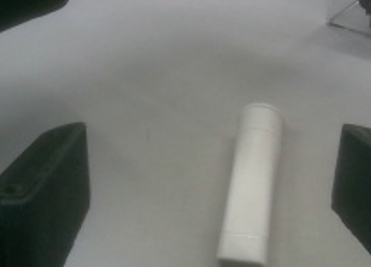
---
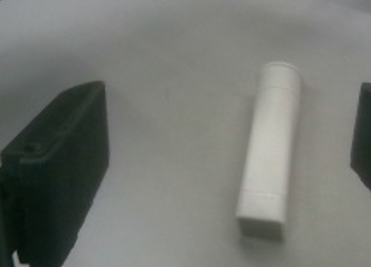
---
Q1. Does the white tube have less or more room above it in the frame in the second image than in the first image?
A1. Less

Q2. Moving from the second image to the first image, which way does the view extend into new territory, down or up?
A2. Up

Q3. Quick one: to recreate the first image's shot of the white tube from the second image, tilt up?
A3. Yes

